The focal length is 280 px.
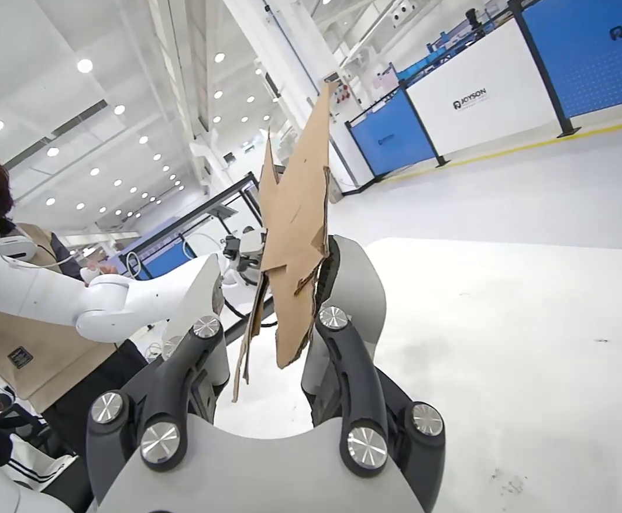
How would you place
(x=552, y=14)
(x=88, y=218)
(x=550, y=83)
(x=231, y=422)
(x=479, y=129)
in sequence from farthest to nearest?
1. (x=88, y=218)
2. (x=479, y=129)
3. (x=550, y=83)
4. (x=552, y=14)
5. (x=231, y=422)

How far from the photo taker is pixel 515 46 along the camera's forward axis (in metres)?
2.284

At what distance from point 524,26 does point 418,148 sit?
1.449 meters

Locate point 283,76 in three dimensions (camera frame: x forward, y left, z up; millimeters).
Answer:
(3497, 384, 2266)

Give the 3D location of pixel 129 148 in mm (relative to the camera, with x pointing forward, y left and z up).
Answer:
(5132, 3630, 2130)

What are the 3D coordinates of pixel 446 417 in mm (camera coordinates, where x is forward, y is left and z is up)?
(300, -133, -162)

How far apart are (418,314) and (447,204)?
2315mm

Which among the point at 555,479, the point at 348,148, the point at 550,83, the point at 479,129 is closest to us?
the point at 555,479

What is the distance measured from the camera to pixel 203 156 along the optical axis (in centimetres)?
533.6

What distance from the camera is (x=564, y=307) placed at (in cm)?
33.7

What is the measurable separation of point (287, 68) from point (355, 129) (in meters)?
1.206

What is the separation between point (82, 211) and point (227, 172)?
2903mm

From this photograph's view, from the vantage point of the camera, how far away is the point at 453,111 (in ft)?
9.553

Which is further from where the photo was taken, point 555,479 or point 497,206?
point 497,206

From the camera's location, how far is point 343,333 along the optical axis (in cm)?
8.7

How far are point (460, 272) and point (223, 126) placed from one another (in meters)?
6.038

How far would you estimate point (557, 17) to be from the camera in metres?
1.960

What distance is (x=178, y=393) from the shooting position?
66mm

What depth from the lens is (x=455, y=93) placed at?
2804mm

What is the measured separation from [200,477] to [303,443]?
0.072ft

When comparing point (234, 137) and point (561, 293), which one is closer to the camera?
point (561, 293)

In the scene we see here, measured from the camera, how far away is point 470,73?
2.621 m

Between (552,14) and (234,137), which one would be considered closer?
(552,14)
